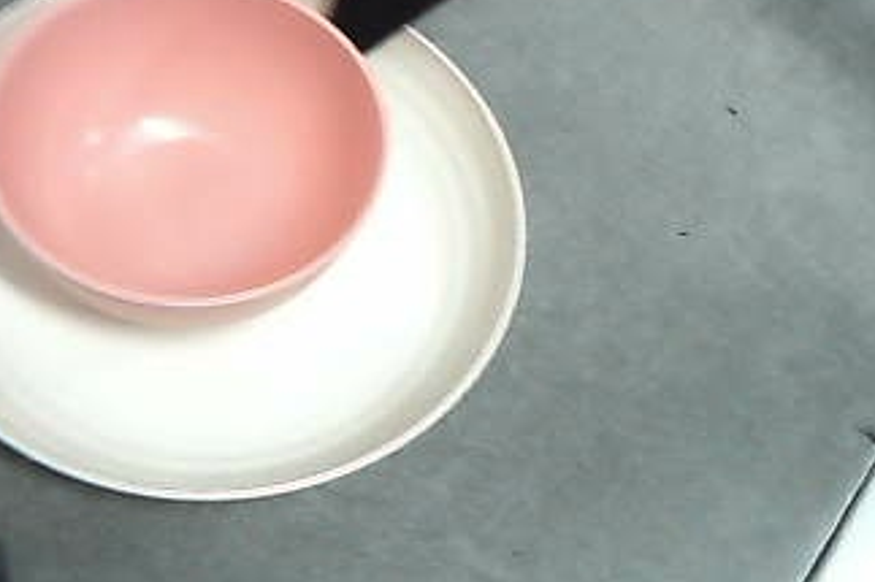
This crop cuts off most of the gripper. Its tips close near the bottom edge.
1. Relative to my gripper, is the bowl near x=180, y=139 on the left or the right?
left
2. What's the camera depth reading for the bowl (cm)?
45.1
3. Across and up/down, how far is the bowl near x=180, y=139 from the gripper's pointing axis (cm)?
left by 10.6 / down by 4.4
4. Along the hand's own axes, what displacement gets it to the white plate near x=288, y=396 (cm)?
left by 6.0 / down by 11.3 / forward by 26.2
